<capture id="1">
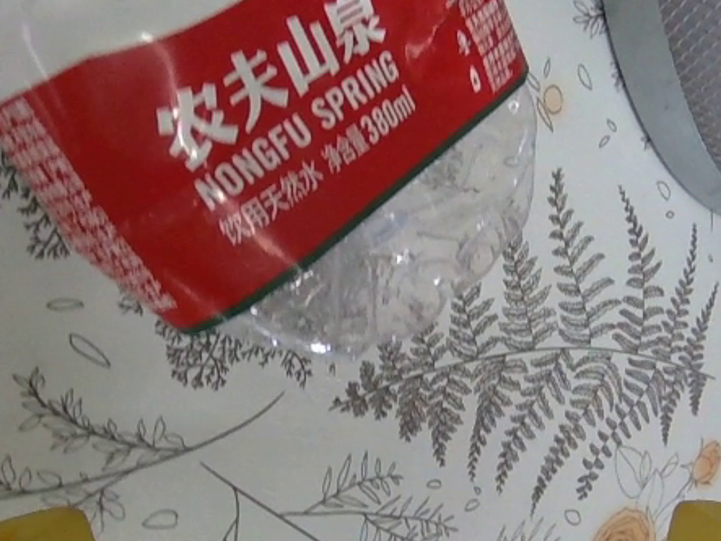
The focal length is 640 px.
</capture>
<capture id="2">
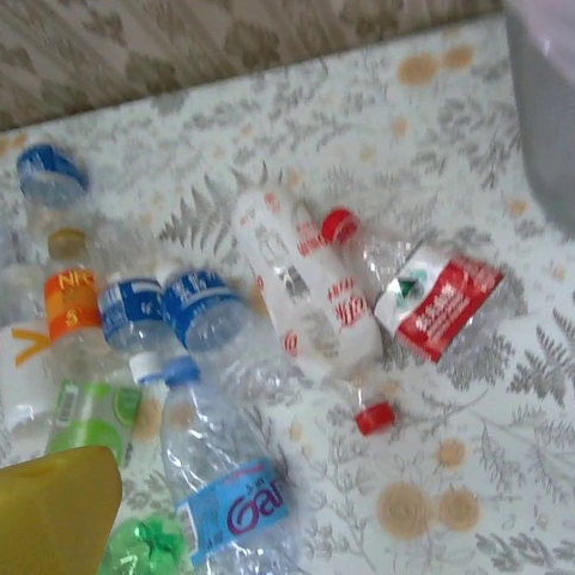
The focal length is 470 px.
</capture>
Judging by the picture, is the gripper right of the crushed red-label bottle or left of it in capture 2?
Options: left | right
left
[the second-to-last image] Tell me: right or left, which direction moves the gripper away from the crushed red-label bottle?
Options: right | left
right
